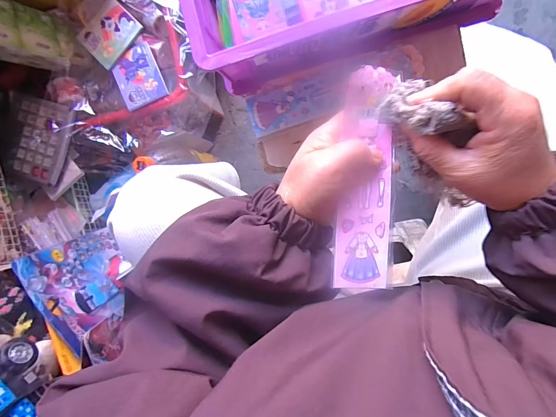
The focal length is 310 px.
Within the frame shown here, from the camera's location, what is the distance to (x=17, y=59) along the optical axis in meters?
0.470

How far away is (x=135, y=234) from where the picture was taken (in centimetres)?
30.7

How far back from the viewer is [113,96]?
558 mm

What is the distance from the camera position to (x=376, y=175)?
25.7 cm

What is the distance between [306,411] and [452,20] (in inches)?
14.55

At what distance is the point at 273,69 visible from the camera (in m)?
0.342

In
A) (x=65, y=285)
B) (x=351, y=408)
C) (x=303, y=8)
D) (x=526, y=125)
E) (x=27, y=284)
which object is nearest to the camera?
(x=351, y=408)

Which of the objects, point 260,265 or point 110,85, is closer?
point 260,265

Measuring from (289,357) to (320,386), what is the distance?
43 mm

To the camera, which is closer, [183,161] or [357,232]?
[357,232]

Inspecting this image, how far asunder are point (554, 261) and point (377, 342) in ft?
0.441

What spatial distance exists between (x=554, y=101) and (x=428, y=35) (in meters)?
0.190

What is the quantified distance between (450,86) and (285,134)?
7.22 inches

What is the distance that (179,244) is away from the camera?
0.239m

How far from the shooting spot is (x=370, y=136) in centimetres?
25.8

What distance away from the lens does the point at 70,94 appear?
52.3 centimetres

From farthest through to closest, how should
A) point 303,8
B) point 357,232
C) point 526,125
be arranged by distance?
1. point 303,8
2. point 357,232
3. point 526,125

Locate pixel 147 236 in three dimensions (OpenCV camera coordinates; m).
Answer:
(-0.126, 0.027, 0.302)

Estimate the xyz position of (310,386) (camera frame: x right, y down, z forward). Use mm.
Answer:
(18, 95, 169)

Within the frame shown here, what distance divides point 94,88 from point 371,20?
18.72 inches

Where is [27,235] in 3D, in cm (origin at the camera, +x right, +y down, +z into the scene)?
(-39.2, 4.3, 49.2)

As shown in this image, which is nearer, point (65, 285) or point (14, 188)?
point (65, 285)

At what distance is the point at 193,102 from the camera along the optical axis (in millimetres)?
525
